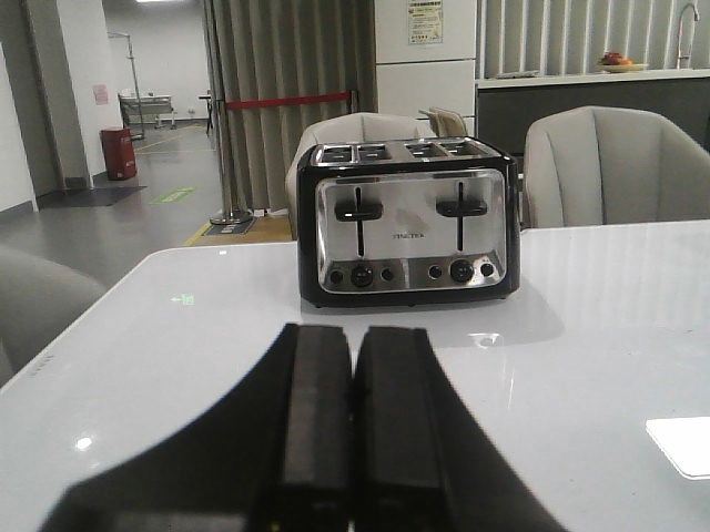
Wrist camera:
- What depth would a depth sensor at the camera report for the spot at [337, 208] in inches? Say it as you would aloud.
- twenty-four inches
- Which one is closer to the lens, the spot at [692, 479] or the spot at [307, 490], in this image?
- the spot at [307, 490]
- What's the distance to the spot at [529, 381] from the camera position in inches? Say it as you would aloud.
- nineteen inches
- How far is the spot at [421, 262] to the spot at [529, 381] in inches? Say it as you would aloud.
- eight inches
